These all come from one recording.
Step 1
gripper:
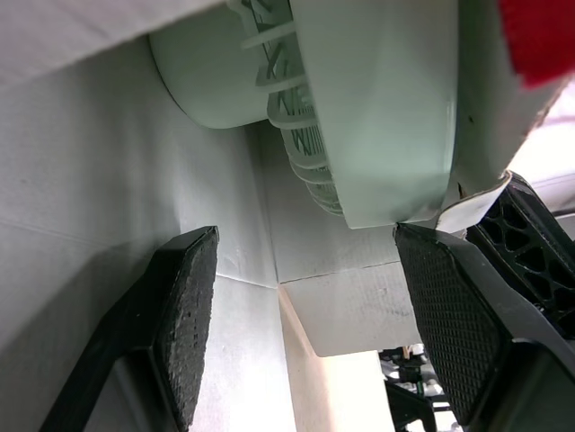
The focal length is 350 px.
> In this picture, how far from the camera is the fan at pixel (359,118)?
That's 6.8 cm.
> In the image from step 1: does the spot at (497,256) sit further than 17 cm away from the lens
nope
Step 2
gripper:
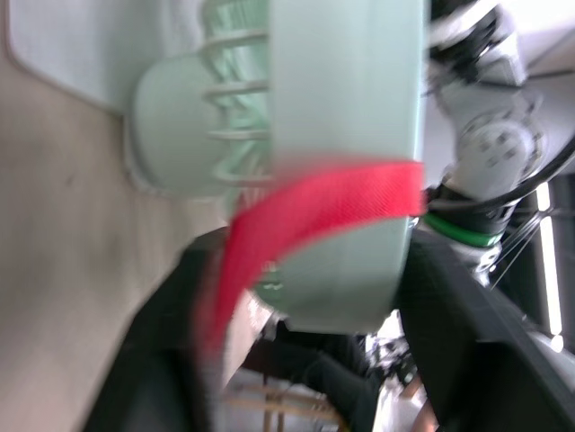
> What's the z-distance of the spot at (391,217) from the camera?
6.7 cm.
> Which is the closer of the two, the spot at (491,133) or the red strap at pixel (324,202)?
The closer one is the red strap at pixel (324,202).
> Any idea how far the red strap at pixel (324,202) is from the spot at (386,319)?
It's about 3.6 cm.
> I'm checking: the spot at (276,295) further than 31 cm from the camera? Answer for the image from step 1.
nope
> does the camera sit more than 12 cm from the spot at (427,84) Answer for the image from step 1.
nope
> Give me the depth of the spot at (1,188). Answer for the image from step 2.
Estimated at 7.7 cm.
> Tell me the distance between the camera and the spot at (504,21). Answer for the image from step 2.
About 21.4 cm.
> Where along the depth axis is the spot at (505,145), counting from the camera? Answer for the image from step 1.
I'd say 6.4 cm.
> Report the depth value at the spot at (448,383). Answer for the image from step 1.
About 7.2 cm.
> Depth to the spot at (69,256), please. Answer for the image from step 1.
6.9 cm, roughly.
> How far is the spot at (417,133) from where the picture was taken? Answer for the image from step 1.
It's about 7.1 cm away.
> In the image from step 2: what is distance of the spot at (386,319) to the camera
Looks like 8.4 cm.
